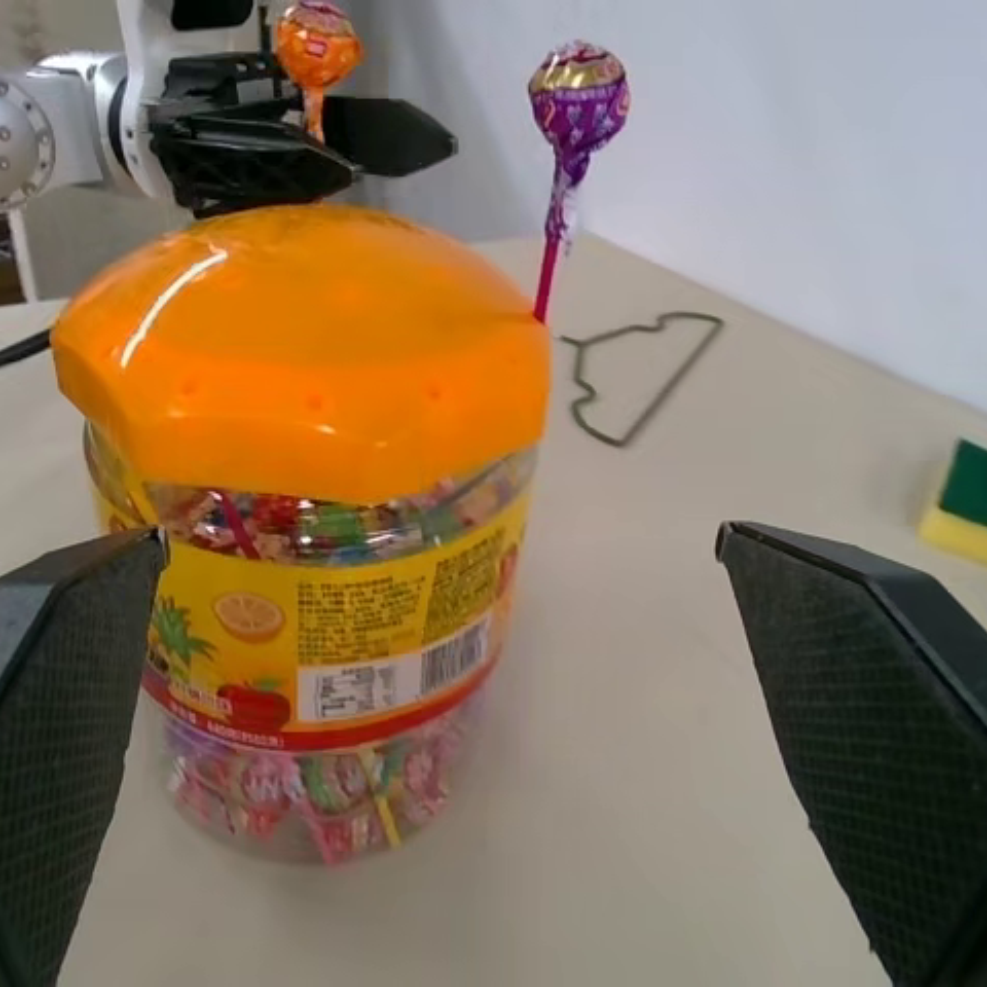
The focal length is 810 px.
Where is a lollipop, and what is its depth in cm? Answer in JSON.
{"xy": [319, 50], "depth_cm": 26.0}
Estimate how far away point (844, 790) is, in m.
0.08
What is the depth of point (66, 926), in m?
0.07
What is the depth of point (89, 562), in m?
0.08
